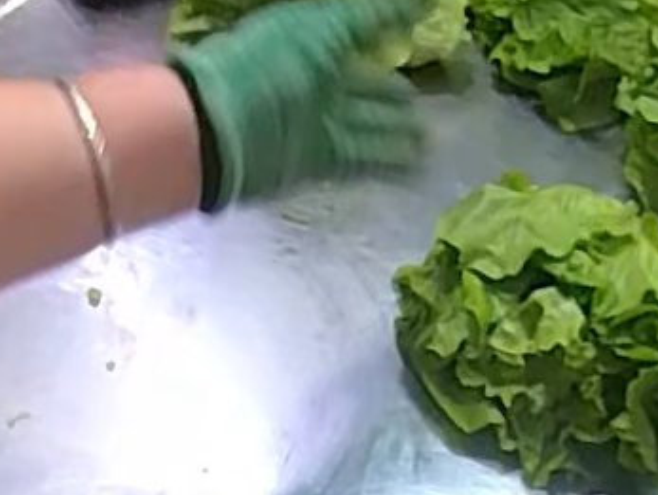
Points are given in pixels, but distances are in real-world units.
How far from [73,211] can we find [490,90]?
463mm

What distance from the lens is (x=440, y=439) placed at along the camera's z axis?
581 millimetres

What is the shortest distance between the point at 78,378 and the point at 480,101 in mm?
366

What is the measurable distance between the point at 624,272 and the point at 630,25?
11.46 inches

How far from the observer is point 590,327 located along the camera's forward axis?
1.754 ft

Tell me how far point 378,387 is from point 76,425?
0.155 m

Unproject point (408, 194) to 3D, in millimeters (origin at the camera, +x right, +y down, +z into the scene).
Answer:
(51, -34, 733)

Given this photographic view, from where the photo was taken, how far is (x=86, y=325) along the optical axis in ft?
2.089

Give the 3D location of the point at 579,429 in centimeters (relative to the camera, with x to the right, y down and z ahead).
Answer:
(12.1, 8.8, 54.6)

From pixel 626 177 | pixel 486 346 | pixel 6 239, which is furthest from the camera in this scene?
pixel 626 177

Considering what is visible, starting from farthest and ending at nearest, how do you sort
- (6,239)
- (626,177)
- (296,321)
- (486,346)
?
(626,177), (296,321), (486,346), (6,239)

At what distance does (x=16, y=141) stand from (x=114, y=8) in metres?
0.489

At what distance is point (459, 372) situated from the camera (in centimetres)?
57.8

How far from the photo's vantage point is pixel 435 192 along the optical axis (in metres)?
0.744

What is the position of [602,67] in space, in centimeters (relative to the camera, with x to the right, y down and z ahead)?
(18.5, -12.2, 76.5)

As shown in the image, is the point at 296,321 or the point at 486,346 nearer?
the point at 486,346

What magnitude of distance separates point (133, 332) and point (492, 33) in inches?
14.30

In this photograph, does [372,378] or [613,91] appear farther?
[613,91]

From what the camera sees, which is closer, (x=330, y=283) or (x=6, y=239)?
(x=6, y=239)

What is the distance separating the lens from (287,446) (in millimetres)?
581

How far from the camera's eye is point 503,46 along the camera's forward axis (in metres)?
0.815

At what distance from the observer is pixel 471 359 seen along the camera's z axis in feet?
1.888

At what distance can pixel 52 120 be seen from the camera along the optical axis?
1.367ft
